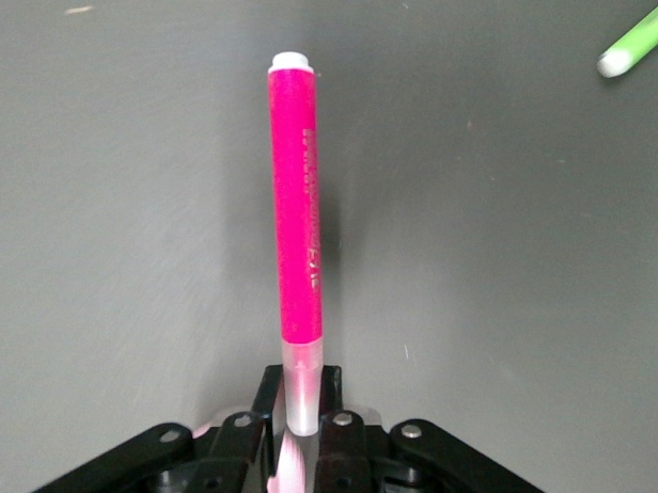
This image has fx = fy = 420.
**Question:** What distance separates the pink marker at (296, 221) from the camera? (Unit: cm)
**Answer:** 14 centimeters.

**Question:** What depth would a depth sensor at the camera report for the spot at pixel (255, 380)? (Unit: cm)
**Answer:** 25 centimeters.

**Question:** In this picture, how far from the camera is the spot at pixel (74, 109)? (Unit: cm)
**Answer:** 21 centimeters.

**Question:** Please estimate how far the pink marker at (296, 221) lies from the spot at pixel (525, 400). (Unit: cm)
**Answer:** 23 centimeters.

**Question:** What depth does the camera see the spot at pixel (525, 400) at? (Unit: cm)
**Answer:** 28 centimeters.

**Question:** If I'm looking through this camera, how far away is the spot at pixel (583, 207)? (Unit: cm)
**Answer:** 26 centimeters.

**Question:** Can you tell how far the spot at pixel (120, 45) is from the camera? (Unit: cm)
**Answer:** 21 centimeters.

